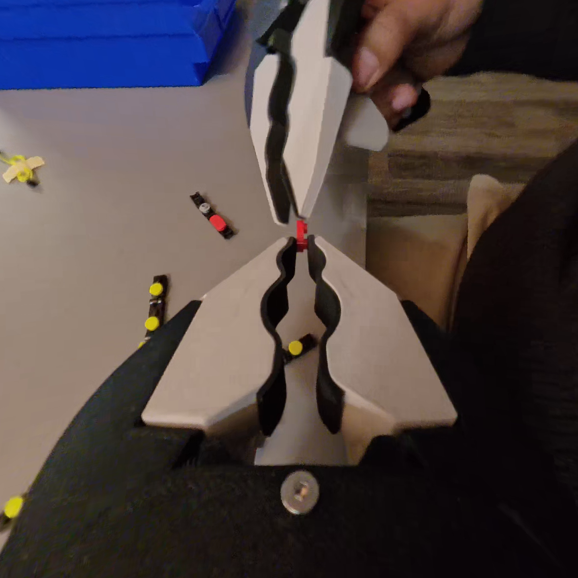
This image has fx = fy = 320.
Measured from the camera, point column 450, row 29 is 17.3cm away.
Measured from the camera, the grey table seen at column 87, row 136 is 31.7cm away.
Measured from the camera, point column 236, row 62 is 35.5cm away.
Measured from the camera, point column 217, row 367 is 7.7cm away.
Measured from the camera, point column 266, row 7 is 17.8cm away.
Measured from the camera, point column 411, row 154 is 122.3cm away.
